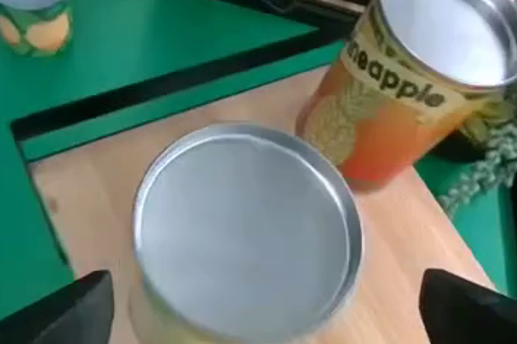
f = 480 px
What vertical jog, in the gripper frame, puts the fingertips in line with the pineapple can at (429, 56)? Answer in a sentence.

In the gripper frame, the vertical correction needed to align with the pineapple can at (429, 56) is 2.0 inches up.

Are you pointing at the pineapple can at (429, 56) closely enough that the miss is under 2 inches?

Nope

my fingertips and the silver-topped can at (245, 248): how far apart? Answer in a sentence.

The silver-topped can at (245, 248) is located 1.6 inches from the end effector's fingertips.

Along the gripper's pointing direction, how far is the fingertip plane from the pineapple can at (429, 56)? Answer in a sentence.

Projected onto the approach axis, the distance from the fingertips to the pineapple can at (429, 56) comes to 3.9 inches.

